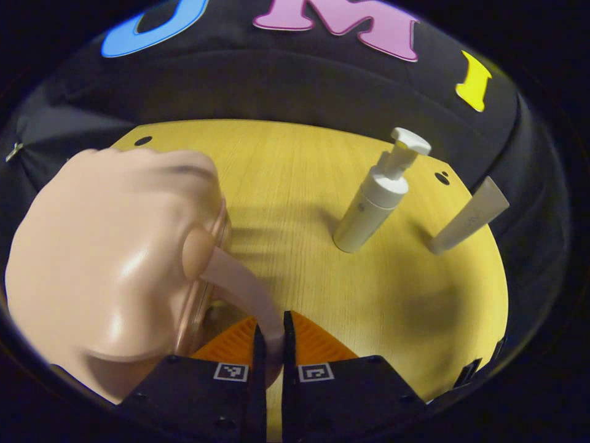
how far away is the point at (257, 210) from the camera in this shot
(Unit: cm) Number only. 30.2
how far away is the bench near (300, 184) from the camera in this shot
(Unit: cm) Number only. 35.1
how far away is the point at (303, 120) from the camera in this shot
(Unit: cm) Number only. 48.7
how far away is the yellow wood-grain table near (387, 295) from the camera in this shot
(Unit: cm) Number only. 23.7
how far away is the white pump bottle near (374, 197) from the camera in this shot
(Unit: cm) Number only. 19.2
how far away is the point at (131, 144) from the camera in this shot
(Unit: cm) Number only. 40.2
